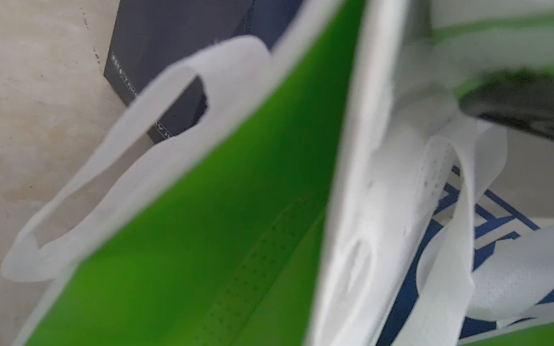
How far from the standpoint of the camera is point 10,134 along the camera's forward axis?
29.8 cm

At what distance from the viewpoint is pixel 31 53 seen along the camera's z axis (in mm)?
354

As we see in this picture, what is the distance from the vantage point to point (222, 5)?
0.26 metres

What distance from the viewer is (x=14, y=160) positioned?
0.29 meters

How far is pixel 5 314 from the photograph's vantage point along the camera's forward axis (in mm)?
231
